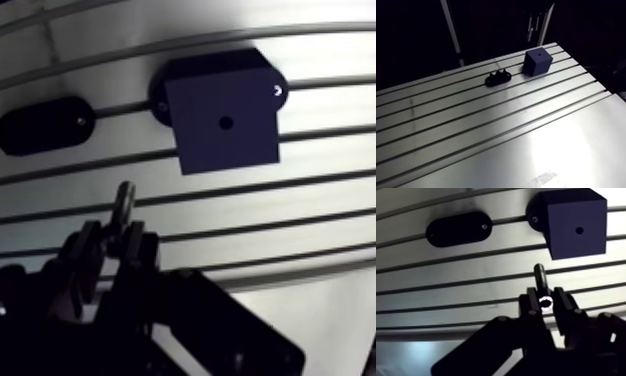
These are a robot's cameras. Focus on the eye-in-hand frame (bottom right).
For the black oval holder at <458, 228>, the width is 4.6 cm.
Comparing the black oval holder at <458, 228> and the dark blue block at <575, 219>, the more distant object is the black oval holder.
